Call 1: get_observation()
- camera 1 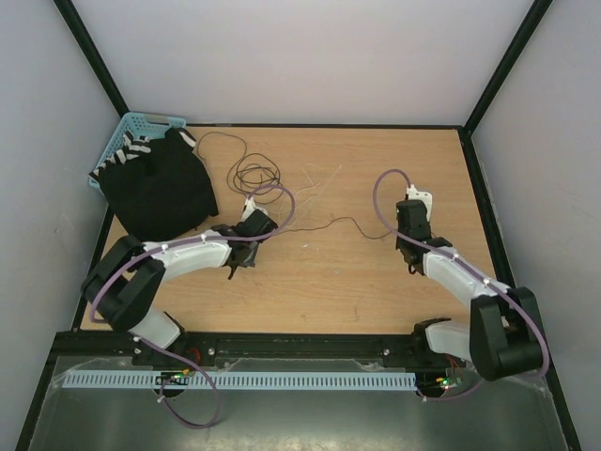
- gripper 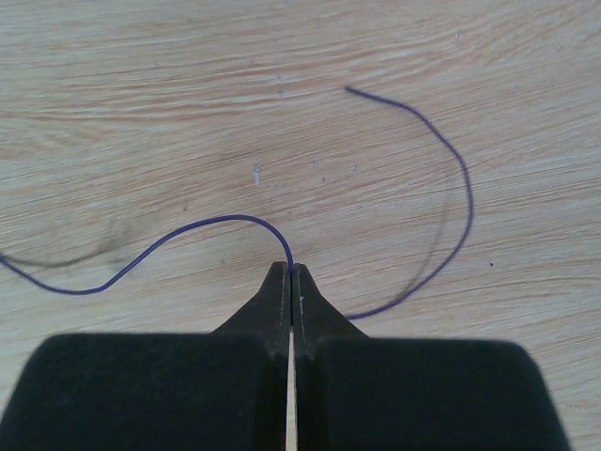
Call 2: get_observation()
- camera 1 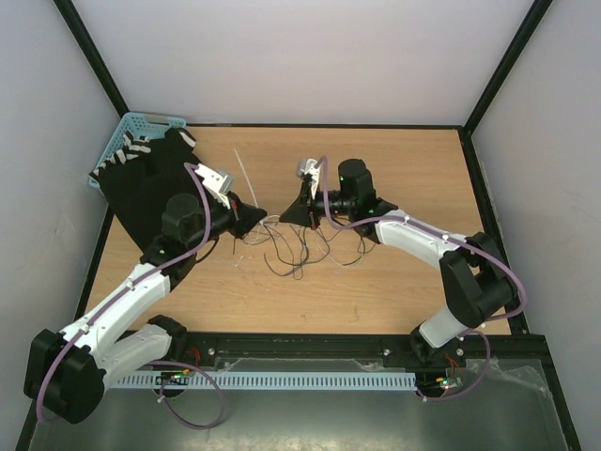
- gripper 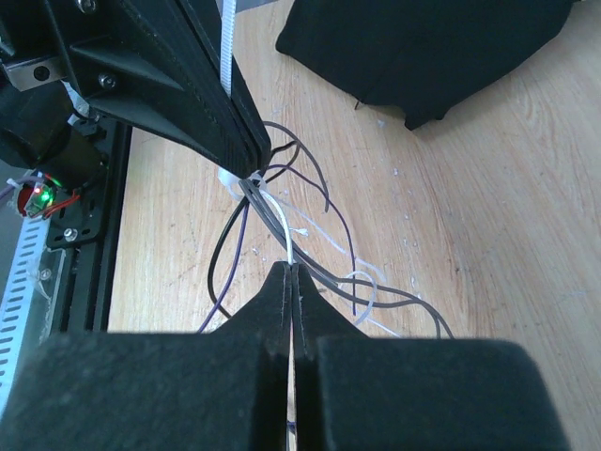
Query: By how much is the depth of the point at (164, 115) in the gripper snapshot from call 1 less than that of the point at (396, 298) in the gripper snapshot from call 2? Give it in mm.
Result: 151
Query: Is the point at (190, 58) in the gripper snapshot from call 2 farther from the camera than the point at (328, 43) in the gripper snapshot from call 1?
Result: no
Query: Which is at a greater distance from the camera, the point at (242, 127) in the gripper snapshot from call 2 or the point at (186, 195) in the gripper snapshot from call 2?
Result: point at (186, 195) in the gripper snapshot from call 2
